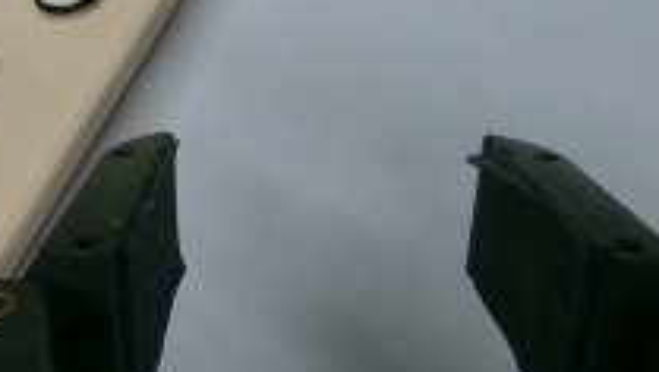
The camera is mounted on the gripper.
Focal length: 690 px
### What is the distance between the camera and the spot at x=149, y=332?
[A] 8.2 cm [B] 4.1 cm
A

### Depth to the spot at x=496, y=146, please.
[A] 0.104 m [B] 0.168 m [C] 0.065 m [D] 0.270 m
A

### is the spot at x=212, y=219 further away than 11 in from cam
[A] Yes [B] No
B

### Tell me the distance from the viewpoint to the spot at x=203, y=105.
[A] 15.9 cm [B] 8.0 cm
A

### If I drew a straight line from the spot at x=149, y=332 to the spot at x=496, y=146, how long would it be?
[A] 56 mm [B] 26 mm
A

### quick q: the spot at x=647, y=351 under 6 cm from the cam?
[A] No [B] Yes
A

